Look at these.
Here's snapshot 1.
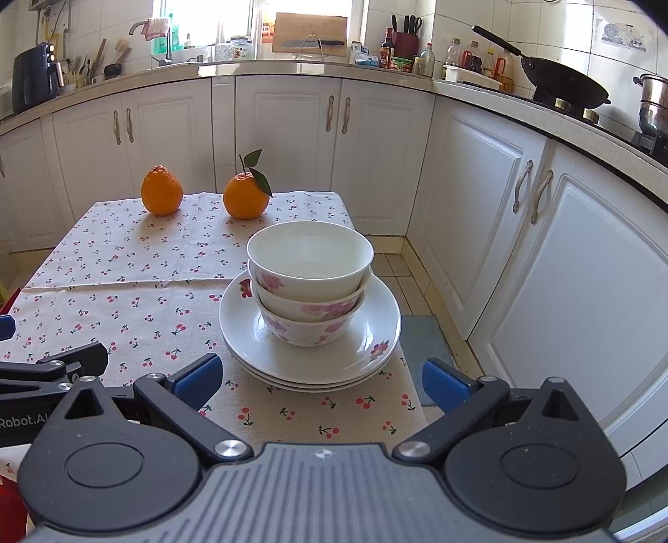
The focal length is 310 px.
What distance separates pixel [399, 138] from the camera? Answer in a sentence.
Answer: Measured from the camera, pixel [399, 138] is 1.117 meters away.
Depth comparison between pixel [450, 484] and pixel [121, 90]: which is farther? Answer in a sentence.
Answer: Of pixel [450, 484] and pixel [121, 90], the more remote from the camera is pixel [121, 90].
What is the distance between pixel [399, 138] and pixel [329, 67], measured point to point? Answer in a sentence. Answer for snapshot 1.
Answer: The segment joining pixel [399, 138] and pixel [329, 67] has a length of 0.401 meters.
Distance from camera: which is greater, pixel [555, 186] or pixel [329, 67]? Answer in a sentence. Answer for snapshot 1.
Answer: Of pixel [555, 186] and pixel [329, 67], the one sitting further away is pixel [329, 67].
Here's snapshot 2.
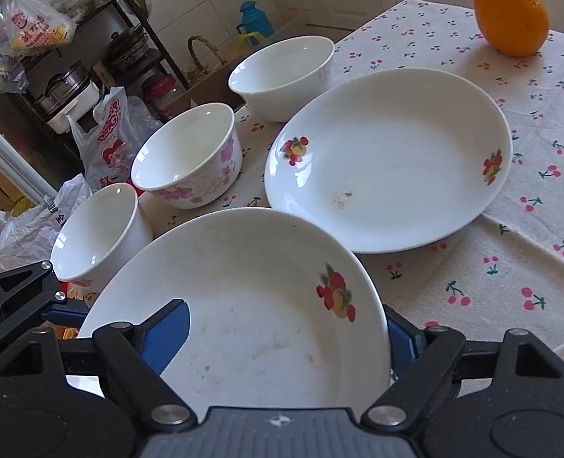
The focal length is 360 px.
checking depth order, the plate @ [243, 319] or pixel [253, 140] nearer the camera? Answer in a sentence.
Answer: The plate @ [243, 319] and pixel [253, 140] differ in depth, and the closer of them is the plate @ [243, 319].
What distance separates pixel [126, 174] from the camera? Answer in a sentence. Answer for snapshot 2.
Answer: From the lens, pixel [126, 174] is about 1.191 meters away.
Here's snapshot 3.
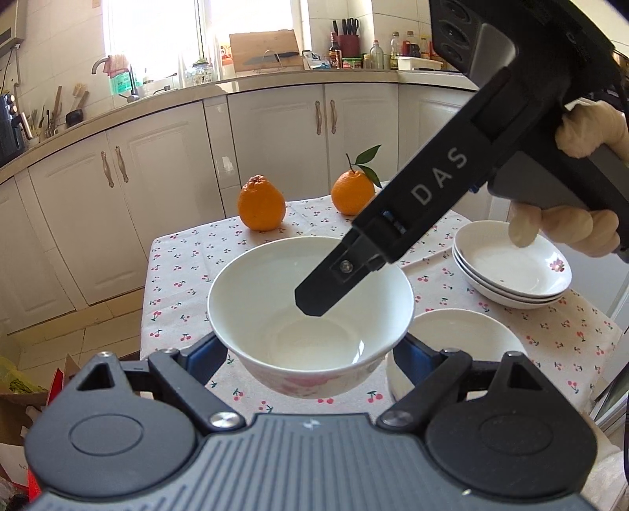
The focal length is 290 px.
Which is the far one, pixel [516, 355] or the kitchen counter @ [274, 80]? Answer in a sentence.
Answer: Of pixel [516, 355] and the kitchen counter @ [274, 80], the one sitting further away is the kitchen counter @ [274, 80].
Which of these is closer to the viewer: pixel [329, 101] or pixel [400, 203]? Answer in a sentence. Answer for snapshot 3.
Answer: Of pixel [329, 101] and pixel [400, 203], the shallower in depth is pixel [400, 203].
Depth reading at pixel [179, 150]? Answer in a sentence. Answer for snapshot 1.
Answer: Along the camera's viewing axis, pixel [179, 150] is 1.037 meters out.
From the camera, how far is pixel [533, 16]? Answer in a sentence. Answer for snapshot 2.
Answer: From where the picture was taken, pixel [533, 16] is about 0.243 meters away.
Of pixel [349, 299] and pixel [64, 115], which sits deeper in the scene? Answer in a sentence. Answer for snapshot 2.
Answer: Of pixel [349, 299] and pixel [64, 115], the more remote from the camera is pixel [64, 115].
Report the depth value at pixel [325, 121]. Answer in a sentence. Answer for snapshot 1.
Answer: The distance between the lens and pixel [325, 121] is 1.054 meters.
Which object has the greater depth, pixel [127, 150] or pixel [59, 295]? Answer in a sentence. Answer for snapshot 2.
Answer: Of pixel [127, 150] and pixel [59, 295], the one farther from the camera is pixel [127, 150].
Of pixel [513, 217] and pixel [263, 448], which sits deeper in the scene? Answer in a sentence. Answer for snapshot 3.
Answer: In terms of distance to the camera, between pixel [513, 217] and pixel [263, 448] the larger belongs to pixel [513, 217].
